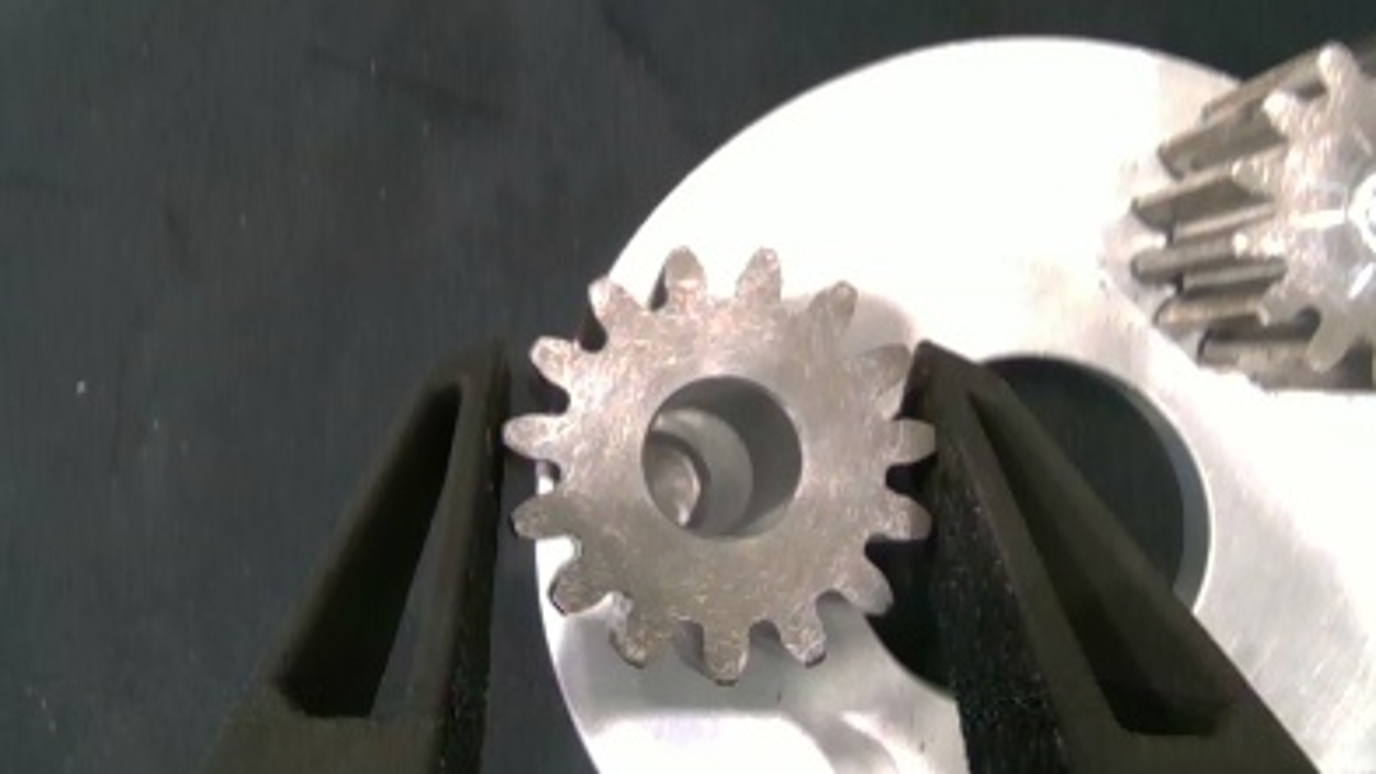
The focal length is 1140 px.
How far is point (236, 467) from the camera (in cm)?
16.9
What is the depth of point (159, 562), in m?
0.17
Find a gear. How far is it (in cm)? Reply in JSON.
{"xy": [691, 537], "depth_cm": 10.8}
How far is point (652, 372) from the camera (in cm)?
10.8
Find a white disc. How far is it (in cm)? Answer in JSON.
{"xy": [933, 180], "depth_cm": 16.2}
